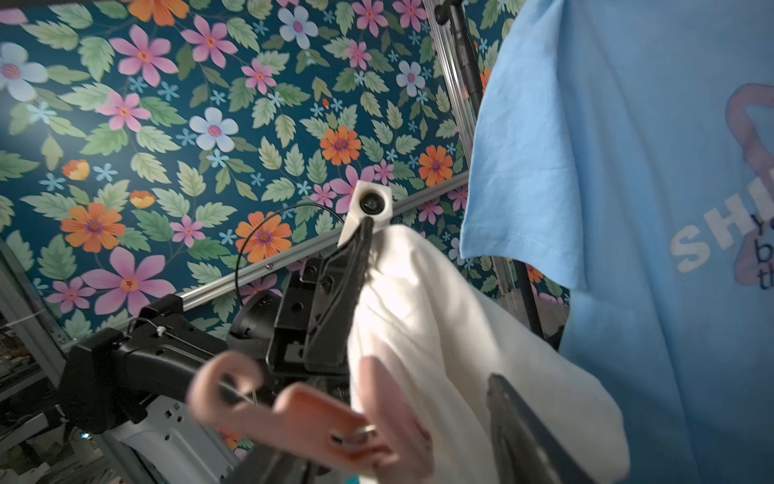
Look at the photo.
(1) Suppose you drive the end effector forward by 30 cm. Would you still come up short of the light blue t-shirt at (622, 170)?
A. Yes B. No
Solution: B
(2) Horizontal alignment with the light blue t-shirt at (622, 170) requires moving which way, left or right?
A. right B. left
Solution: A
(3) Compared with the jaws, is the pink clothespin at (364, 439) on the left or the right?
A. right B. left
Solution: B
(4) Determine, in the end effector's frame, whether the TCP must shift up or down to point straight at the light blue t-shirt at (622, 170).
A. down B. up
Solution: B
